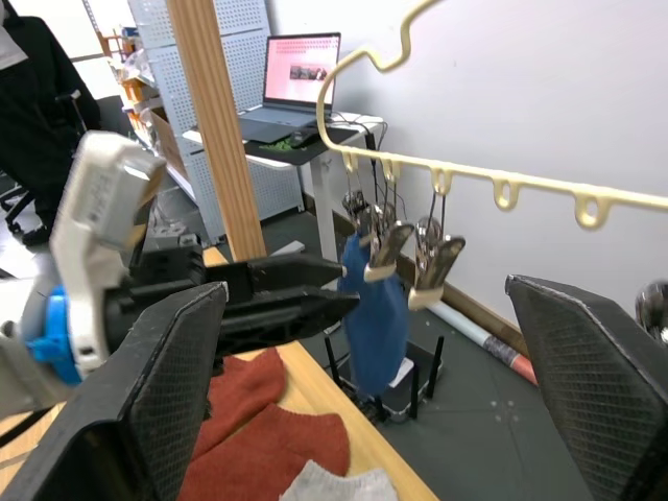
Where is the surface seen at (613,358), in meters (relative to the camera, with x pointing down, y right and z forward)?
(0.019, 0.047, 0.068)

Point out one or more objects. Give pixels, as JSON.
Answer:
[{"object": "person", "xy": [37, 98]}]

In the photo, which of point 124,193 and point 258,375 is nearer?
point 124,193

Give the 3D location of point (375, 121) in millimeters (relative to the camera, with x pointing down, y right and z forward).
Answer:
(-366, 121, 1184)

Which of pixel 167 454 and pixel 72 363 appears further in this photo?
pixel 72 363

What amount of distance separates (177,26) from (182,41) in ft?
0.045

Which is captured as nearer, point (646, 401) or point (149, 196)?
point (646, 401)

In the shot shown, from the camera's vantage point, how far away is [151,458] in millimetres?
63

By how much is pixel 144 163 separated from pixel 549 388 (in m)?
0.157

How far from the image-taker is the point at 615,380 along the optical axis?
67 millimetres

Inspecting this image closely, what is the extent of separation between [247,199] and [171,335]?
1.553 ft

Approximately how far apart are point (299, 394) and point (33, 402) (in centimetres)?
25.5

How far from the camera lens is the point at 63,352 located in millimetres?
163

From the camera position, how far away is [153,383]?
6.5 centimetres

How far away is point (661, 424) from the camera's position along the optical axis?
2.30 inches

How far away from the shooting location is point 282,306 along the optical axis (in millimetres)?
184

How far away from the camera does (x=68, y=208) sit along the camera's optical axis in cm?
15.9

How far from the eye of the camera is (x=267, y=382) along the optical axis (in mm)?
400
